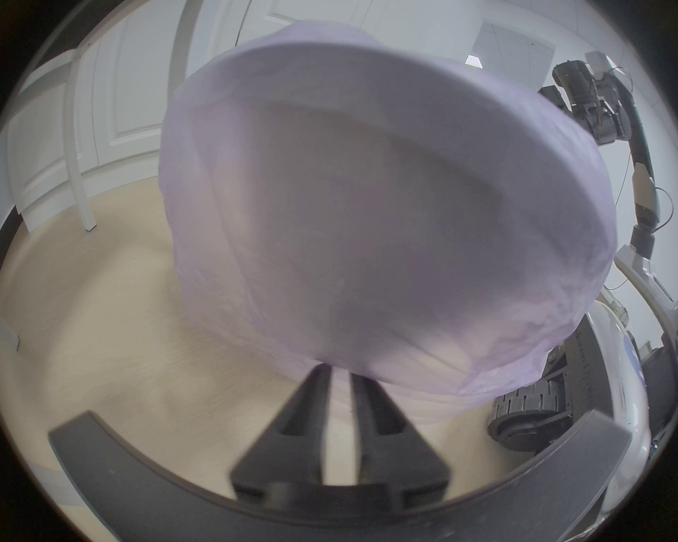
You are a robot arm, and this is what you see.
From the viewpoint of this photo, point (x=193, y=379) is 5.1 in away.
